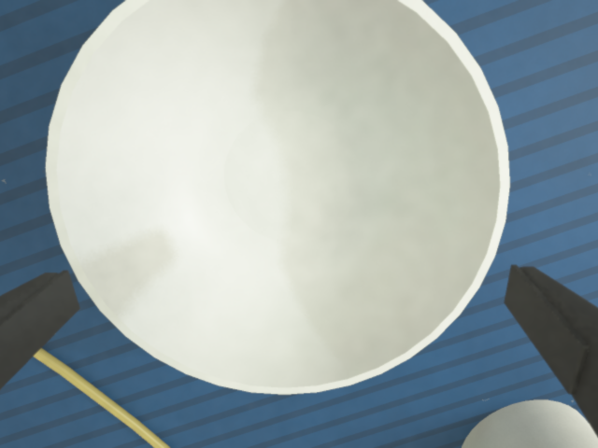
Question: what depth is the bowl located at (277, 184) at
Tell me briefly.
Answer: 16.6 centimeters, roughly.

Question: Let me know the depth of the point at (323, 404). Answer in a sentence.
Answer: That's 21.0 centimeters.

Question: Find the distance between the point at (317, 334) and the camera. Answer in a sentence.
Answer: I'd estimate 16.1 centimeters.

